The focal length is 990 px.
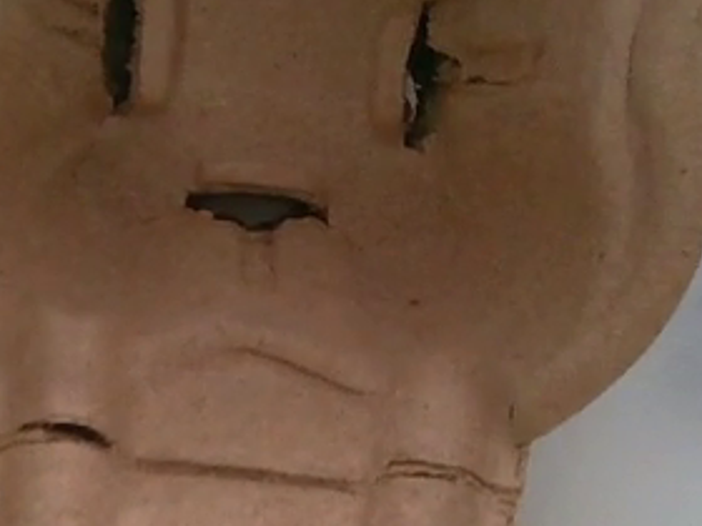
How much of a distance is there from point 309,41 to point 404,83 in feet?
0.052

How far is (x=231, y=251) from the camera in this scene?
0.469ft

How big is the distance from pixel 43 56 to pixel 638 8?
0.241 feet

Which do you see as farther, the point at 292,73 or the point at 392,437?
the point at 292,73

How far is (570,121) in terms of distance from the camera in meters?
0.129

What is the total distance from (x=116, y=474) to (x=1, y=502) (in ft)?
0.050

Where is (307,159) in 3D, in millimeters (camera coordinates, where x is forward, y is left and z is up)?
(159, 7, 16)

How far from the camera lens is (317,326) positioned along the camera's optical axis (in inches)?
4.96

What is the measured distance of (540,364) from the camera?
127mm

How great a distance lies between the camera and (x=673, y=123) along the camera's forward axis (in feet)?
0.405

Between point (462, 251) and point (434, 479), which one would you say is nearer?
point (434, 479)

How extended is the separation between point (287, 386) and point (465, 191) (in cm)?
4.7

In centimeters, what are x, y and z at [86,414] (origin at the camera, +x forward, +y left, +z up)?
(11.9, 3.3, -1.9)

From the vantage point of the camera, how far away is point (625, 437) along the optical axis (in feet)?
0.674

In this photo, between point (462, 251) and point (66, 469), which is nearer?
point (66, 469)

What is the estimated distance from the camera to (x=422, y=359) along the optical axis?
130 millimetres

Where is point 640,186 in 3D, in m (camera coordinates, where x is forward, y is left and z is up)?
(0.125, -0.034, 0.009)

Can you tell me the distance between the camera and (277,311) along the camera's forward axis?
12.7 cm

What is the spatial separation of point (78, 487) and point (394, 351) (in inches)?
1.76

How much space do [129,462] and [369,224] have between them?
0.061 m

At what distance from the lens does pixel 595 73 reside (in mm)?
126
